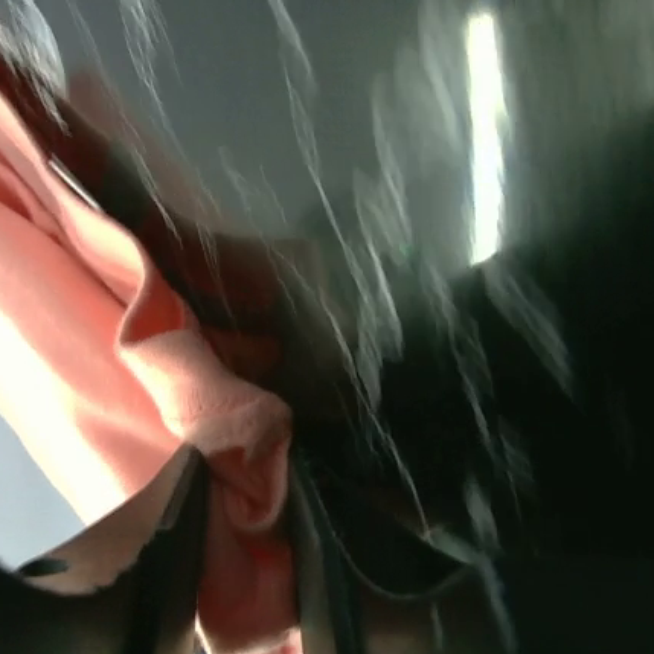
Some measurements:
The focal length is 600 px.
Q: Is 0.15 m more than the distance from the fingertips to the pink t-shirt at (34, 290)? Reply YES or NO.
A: YES
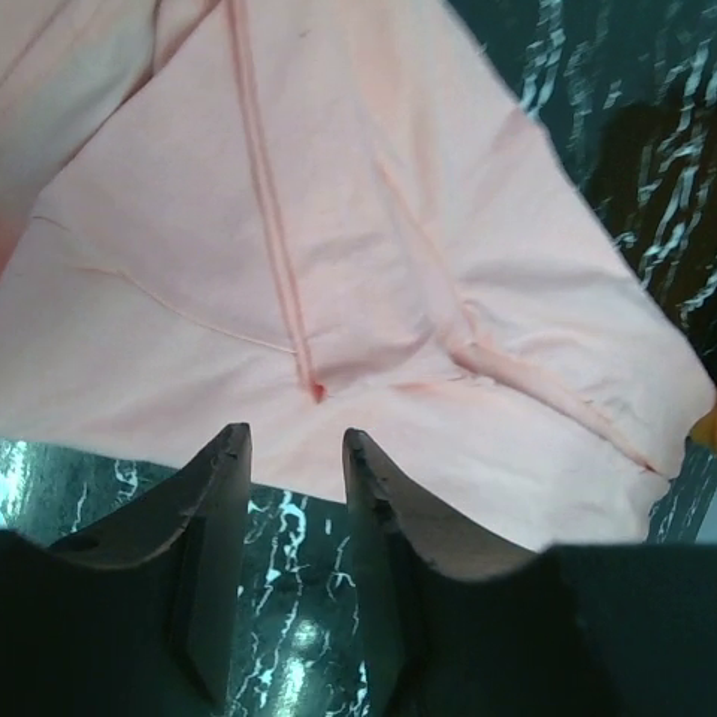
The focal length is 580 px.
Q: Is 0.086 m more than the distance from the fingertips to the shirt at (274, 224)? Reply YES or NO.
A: NO
